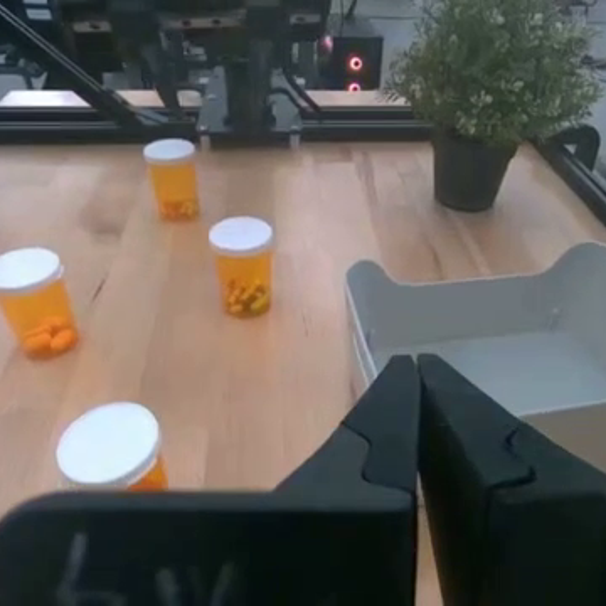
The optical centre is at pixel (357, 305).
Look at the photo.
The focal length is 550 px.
In meters, how far is the pill bottle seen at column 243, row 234 from the fingertips along x, y and z, given camera axes x right, y down, z forward? Positive values mean it lies in that axis's positive direction from the fingertips. (-0.090, -0.068, 0.286)
